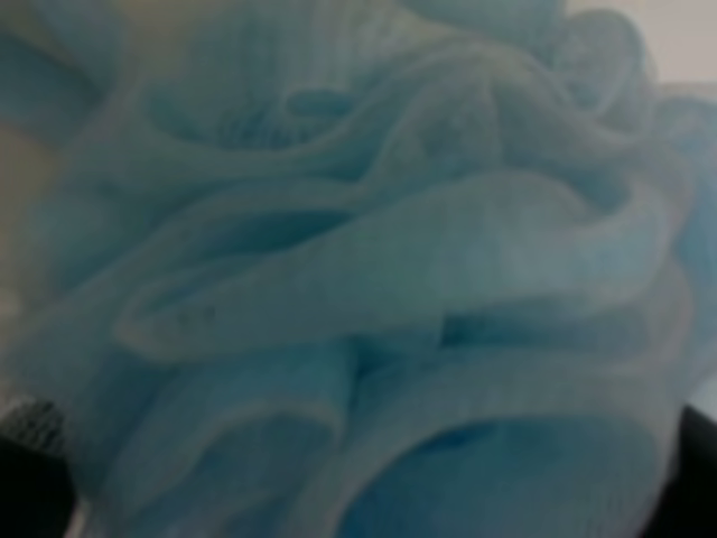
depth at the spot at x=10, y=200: 17.3 centimetres
